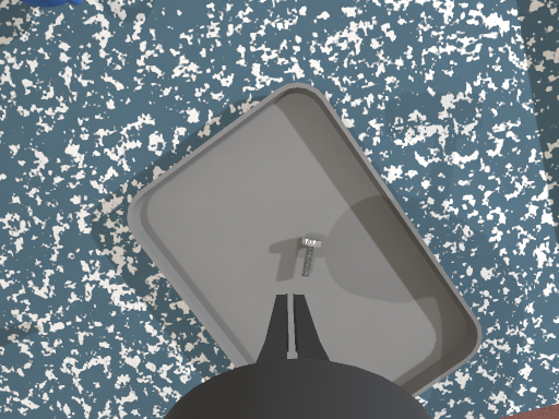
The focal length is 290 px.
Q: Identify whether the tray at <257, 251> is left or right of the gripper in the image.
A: left
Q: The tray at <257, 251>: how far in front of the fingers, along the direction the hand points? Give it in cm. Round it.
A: 8 cm
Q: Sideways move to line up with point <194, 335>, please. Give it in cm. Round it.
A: left: 7 cm
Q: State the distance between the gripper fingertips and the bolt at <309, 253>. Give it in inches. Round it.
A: 3 in
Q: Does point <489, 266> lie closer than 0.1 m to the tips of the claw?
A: no
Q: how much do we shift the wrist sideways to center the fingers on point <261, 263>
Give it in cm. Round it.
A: left: 2 cm
